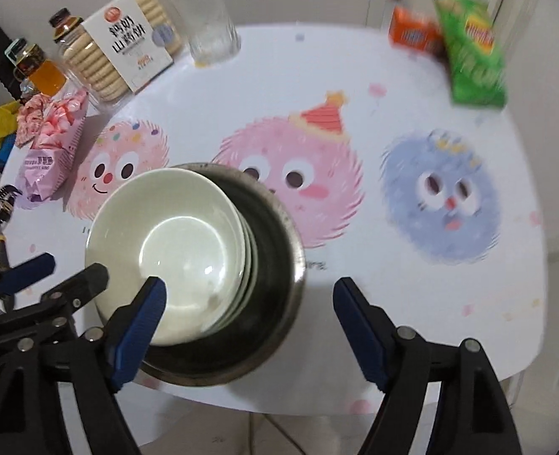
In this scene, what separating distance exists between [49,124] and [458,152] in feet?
1.78

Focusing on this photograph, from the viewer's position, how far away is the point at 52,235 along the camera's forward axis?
0.854 feet

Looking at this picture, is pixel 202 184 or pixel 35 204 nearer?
pixel 202 184

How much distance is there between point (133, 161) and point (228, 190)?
162 mm

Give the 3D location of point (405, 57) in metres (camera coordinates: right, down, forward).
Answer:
(0.216, -0.267, 0.318)

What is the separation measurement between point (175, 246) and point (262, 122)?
178 mm

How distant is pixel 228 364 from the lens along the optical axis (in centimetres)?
17.3

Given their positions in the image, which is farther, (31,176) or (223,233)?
(31,176)

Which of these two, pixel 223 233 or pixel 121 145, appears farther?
pixel 121 145

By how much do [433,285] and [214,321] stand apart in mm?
217

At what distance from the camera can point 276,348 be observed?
0.17 m

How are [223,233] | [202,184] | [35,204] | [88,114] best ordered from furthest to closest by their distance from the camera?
1. [88,114]
2. [35,204]
3. [223,233]
4. [202,184]

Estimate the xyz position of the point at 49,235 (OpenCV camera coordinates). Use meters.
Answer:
(-0.324, 0.018, 0.260)

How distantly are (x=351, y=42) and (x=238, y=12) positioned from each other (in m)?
0.74

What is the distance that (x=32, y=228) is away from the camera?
26.5cm

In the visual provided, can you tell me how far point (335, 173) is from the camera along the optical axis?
0.27 metres

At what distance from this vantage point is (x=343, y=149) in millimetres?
274

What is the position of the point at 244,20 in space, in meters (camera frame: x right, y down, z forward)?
(-0.114, -0.831, 0.793)

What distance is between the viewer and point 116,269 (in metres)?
0.17

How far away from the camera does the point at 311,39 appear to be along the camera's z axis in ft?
1.09

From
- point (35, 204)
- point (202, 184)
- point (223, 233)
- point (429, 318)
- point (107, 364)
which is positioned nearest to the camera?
point (107, 364)

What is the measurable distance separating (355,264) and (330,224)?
4.6 centimetres

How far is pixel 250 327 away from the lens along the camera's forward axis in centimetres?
18.7
